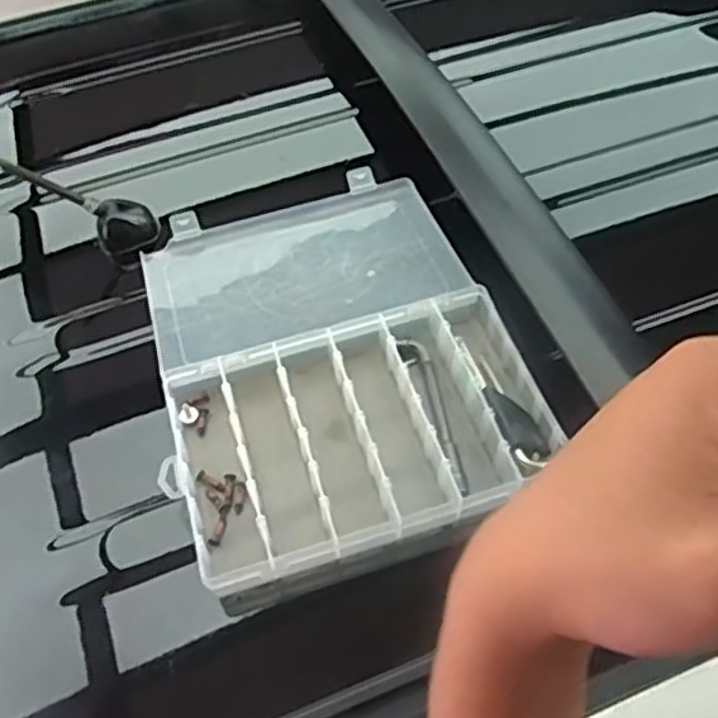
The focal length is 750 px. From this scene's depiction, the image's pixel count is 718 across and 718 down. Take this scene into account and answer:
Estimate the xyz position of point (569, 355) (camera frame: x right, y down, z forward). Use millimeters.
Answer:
(163, -3, 584)

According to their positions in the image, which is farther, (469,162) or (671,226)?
(671,226)

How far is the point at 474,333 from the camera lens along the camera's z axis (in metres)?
0.66

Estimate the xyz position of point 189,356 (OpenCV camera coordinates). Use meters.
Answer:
(-0.143, -0.002, 0.634)

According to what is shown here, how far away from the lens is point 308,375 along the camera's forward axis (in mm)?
636

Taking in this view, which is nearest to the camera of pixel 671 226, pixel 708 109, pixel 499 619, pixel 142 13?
pixel 499 619

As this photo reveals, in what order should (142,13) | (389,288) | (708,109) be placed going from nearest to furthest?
(389,288) → (142,13) → (708,109)

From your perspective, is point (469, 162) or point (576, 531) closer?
point (576, 531)

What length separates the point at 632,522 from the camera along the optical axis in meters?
0.20

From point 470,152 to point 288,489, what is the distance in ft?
1.21

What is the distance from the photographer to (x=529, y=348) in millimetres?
593

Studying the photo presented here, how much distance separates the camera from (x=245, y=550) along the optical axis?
53.6cm

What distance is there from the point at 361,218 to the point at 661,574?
569 millimetres

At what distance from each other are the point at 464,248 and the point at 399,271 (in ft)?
0.20

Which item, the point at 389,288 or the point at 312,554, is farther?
the point at 389,288

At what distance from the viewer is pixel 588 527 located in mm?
210

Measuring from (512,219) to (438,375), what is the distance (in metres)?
0.17

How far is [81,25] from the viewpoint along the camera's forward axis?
1.02 m

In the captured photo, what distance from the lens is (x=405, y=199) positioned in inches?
29.08

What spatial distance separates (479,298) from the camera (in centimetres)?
63.2

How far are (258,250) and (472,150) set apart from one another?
0.23 m

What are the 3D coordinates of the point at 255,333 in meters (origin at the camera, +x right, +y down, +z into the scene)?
(-0.089, -0.022, 0.647)

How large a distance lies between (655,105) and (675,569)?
1.77 m
